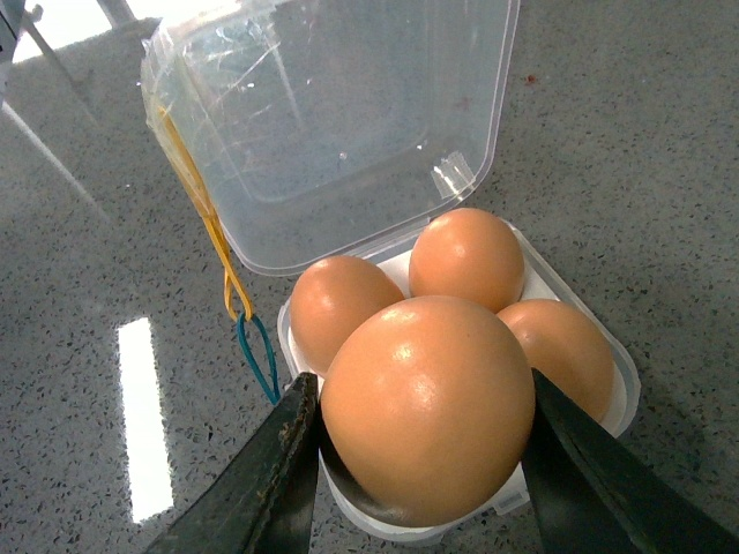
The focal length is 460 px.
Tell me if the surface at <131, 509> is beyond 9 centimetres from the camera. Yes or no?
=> yes
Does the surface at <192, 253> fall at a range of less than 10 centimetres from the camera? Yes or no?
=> no
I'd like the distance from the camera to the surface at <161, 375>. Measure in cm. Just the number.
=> 20.5
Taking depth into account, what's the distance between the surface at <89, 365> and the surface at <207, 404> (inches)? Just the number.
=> 2.7
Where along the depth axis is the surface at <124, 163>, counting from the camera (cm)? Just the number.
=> 31.4
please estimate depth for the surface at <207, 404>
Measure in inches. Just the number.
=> 7.6
